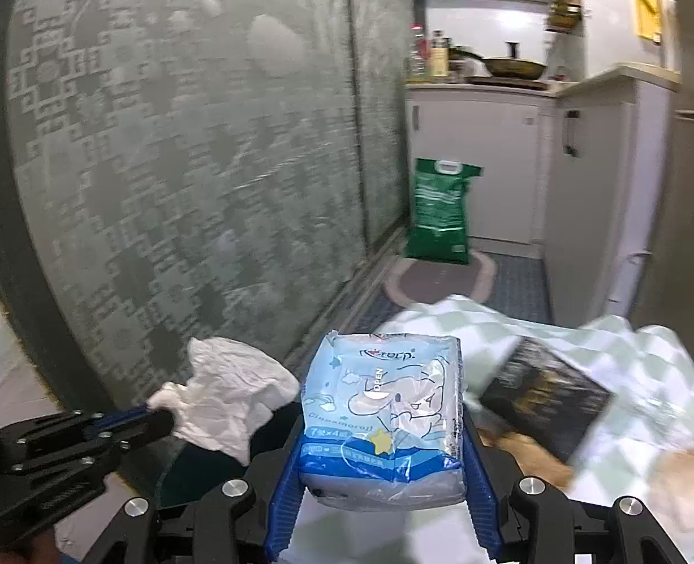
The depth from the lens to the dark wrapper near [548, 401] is 16.3 cm.
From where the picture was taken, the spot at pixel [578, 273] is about 66.7 cm away.
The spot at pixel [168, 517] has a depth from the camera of 6.5 cm.
